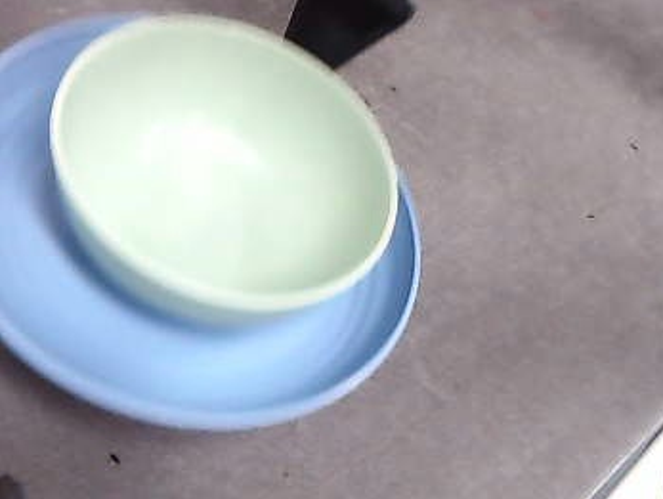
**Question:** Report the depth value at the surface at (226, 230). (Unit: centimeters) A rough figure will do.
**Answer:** 41

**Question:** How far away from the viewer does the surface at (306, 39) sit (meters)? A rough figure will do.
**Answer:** 0.48

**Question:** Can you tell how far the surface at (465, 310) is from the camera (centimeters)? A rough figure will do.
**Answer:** 46

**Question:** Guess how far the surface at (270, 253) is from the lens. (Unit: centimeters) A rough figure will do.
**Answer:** 41

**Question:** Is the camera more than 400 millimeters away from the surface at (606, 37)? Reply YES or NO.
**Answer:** YES

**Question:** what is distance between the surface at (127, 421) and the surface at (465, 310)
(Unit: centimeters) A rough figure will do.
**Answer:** 19

